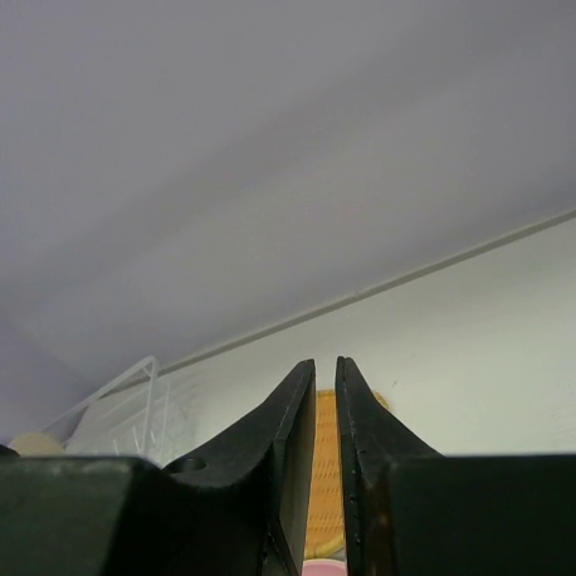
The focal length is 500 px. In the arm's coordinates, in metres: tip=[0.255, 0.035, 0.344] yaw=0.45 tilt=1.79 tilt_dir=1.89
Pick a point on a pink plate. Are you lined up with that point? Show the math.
Pink plate: pixel (325, 572)
Where the gripper would land if it went straight down: below the image
Gap right in the image ≈ -0.188 m
Gap up in the image ≈ 0.110 m
Image right, in the arm's axes = (cos(yaw), sin(yaw)) = (cos(0.45), sin(0.45)) = (0.900, 0.435)
Image up, in the arm's axes = (-sin(yaw), cos(yaw)) = (-0.435, 0.900)
Move = gap right × image right + gap up × image up = -0.188 × (0.900, 0.435) + 0.110 × (-0.435, 0.900) = (-0.217, 0.017) m
Goal = tip + move = (0.255, 0.035) + (-0.217, 0.017) = (0.038, 0.052) m
Length of the move = √((-0.217)² + 0.017²) = 0.218 m
Lined up (within 0.02 m)? 0.218 ≥ 0.02, so no
